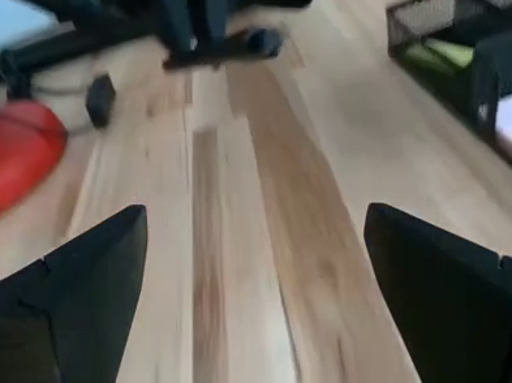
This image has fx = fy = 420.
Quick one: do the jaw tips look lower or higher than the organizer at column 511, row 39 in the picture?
lower
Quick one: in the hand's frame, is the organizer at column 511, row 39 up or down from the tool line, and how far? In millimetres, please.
up by 33 millimetres
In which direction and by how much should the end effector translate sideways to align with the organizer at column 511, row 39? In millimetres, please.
right by 132 millimetres
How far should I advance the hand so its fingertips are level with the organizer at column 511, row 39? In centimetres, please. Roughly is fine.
12 centimetres
